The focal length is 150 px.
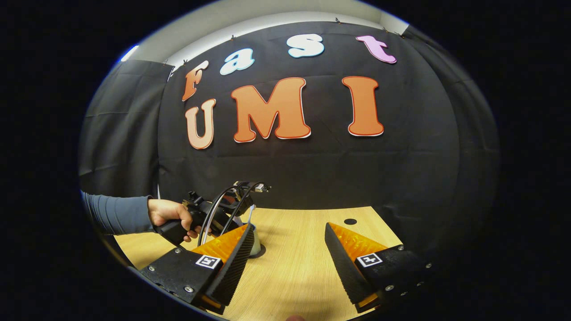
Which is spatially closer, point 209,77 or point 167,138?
point 209,77

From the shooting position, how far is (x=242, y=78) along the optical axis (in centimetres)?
56.8

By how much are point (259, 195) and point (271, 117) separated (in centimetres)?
41.6

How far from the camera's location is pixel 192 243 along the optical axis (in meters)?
0.353

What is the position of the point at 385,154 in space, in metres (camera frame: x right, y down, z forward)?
(0.391, -0.045, 0.473)

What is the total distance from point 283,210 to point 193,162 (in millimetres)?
637

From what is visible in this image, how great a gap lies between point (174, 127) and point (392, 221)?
1.452 m

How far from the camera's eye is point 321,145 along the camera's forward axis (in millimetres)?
541

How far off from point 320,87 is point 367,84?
0.644 feet

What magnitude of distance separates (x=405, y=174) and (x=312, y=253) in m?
0.516

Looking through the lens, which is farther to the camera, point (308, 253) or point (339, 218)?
point (339, 218)

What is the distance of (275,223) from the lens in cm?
54.0

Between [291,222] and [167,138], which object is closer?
[291,222]

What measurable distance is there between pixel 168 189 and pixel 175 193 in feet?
0.241

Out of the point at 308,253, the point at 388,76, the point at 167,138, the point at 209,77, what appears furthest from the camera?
the point at 167,138

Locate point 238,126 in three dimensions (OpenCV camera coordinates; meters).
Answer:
(-0.226, -0.198, 0.616)

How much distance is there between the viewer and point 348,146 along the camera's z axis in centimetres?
51.2

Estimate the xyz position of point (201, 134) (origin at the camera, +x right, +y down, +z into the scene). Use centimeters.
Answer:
(-49.1, -19.3, 69.9)

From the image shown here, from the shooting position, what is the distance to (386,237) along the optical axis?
323 mm

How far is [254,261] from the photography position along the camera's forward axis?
1.004 feet

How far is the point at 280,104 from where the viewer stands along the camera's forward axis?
53.6 cm

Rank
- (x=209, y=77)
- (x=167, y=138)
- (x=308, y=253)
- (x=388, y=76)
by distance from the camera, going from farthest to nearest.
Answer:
(x=167, y=138) → (x=209, y=77) → (x=388, y=76) → (x=308, y=253)

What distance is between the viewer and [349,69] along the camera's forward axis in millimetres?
424
